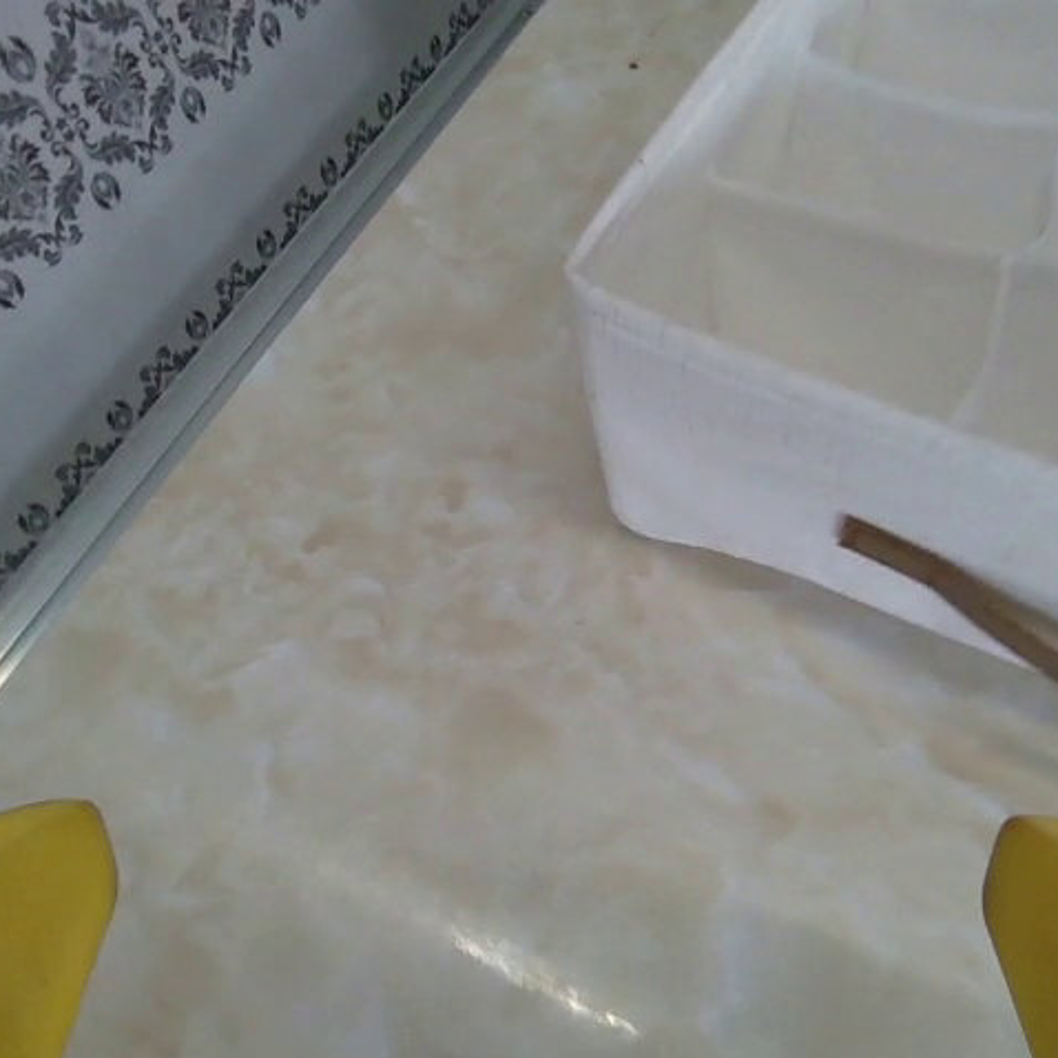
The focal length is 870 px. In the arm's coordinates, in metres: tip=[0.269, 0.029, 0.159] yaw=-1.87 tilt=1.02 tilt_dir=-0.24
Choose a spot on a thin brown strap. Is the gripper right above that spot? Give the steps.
Thin brown strap: at (1001, 631)
Spot straight below the gripper: (608, 985)
Error right in the image ~ 0.098 m
Error up in the image ~ 0.071 m
Image right, in the arm's axes = (cos(yaw), sin(yaw)) = (cos(-1.87), sin(-1.87)) = (-0.295, -0.956)
Image up, in the arm's axes = (-sin(yaw), cos(yaw)) = (0.956, -0.295)
Move = error right * image right + error up * image up = 0.098 * (-0.295, -0.956) + 0.071 * (0.956, -0.295) = (0.039, -0.115) m
New position = tip + move = (0.269, 0.029) + (0.039, -0.115) = (0.308, -0.086) m
Length of the move = sqrt(0.039**2 + (-0.115)**2) = 0.121 m
Lined up (within 0.02 m)? 0.121 >= 0.02, so no
